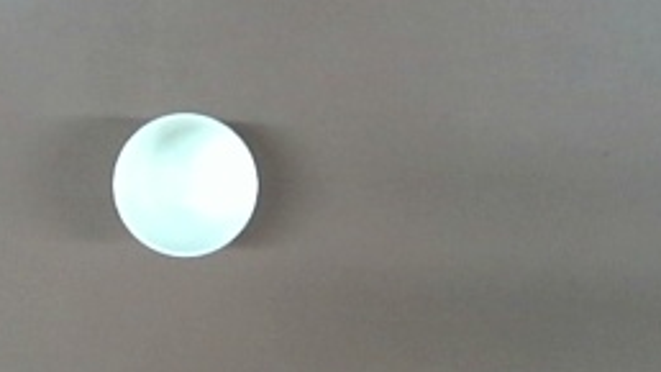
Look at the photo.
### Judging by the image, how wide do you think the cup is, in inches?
3.0 inches

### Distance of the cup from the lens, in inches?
21.7 inches

